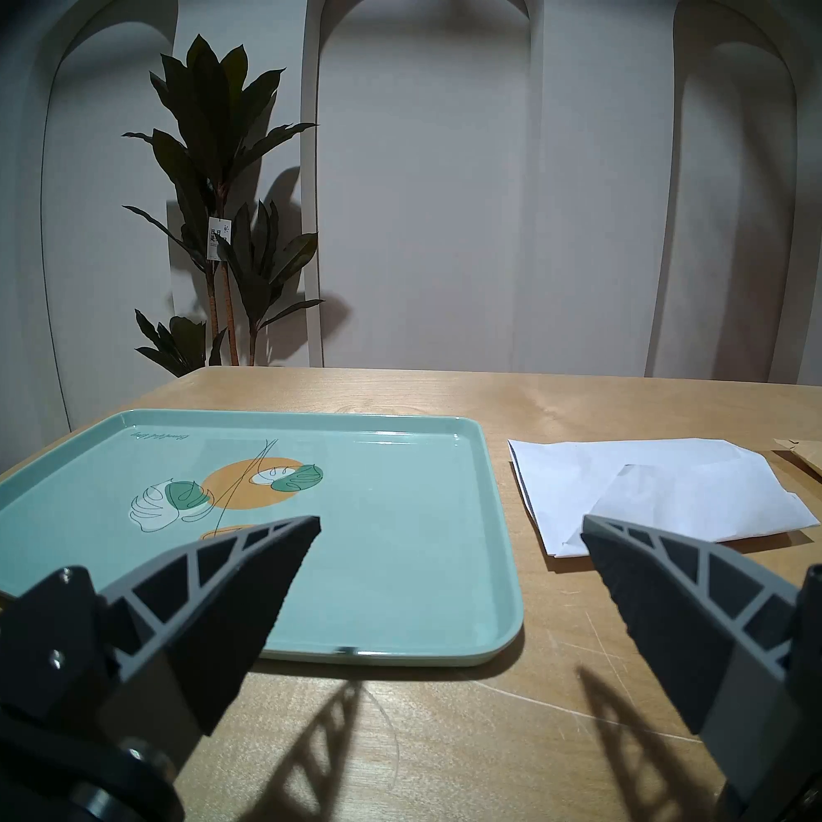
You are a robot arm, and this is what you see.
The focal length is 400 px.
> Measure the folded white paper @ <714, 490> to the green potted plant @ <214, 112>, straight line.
1.377 m
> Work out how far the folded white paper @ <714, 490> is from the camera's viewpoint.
0.224 m
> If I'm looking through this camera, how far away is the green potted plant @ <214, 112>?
0.932 m
